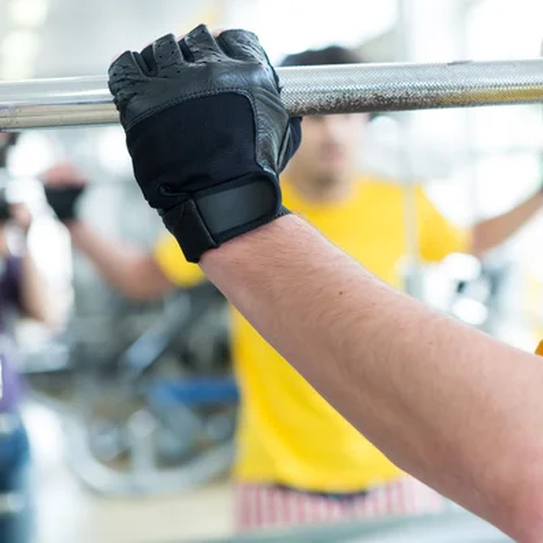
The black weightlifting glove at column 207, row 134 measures 13 cm across.
